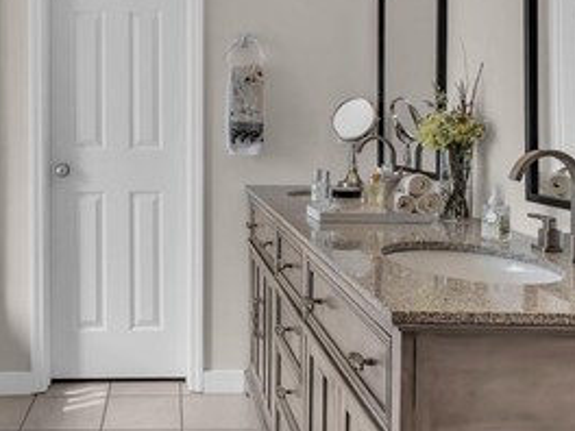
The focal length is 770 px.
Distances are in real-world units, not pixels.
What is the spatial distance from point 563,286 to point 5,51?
260 centimetres

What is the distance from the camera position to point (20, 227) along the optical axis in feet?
10.7

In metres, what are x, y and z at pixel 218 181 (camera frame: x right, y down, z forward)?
(-0.31, -0.15, 3.38)

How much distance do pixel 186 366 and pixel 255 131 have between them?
3.69 ft

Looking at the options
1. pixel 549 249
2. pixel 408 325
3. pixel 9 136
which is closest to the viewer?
pixel 408 325

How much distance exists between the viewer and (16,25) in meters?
3.17

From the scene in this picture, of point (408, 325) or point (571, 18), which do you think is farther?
point (571, 18)

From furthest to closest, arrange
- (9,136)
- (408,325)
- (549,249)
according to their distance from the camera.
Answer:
(9,136)
(549,249)
(408,325)

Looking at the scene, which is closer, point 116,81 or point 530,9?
point 530,9

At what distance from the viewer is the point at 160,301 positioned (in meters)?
3.49

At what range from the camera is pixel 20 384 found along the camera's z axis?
331 cm

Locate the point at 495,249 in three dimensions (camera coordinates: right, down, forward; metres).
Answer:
(0.46, 0.07, 1.79)

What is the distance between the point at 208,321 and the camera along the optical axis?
11.3 feet

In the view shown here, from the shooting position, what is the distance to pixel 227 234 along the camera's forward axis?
341 centimetres

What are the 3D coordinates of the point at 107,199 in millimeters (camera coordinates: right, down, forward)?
(-816, -75, 3403)

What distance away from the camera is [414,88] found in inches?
111

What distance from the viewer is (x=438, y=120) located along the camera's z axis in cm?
222

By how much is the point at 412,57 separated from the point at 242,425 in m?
1.56

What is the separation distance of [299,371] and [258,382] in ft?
3.00

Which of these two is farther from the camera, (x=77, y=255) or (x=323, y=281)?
(x=77, y=255)

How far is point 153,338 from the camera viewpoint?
138 inches

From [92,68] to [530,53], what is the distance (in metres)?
2.04

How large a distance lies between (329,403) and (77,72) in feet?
7.22
